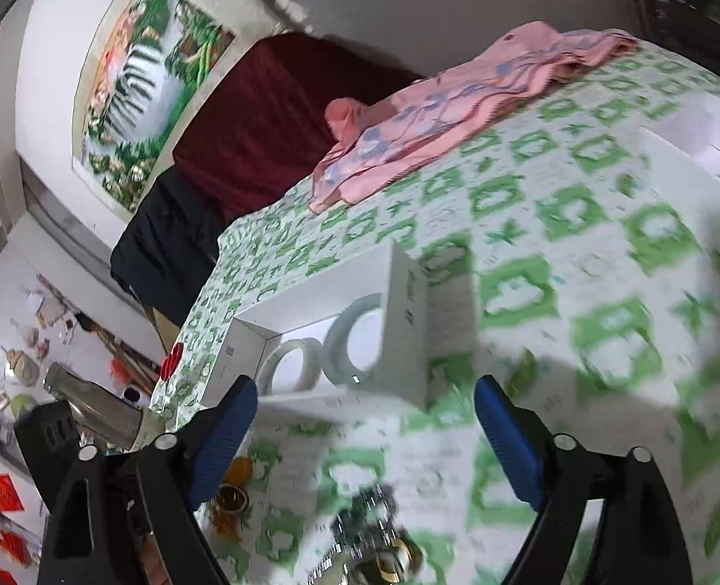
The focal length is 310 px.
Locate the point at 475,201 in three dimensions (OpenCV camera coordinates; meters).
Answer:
(0.090, -0.071, 0.220)

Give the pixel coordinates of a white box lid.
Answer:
(717,137)

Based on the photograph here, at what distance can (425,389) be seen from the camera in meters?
0.155

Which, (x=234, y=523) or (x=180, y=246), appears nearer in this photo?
(x=234, y=523)

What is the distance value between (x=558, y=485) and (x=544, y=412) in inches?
2.53

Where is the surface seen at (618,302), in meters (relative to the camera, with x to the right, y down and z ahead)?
(0.123, 0.004, 0.107)

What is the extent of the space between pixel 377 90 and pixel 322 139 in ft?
0.651

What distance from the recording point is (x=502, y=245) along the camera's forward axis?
0.178 meters

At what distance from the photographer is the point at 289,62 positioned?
0.419m

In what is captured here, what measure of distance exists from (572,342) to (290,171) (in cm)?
59.5

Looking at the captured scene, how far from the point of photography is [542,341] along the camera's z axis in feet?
0.416

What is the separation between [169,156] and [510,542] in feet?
3.818

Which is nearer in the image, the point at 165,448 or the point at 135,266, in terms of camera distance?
the point at 165,448

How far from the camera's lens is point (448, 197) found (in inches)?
9.64

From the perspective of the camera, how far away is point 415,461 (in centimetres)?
13.3

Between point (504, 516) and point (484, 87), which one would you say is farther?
point (484, 87)

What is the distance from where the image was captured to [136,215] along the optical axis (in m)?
0.825

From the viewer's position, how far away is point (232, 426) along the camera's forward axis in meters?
0.088

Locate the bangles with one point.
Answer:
[291,365]
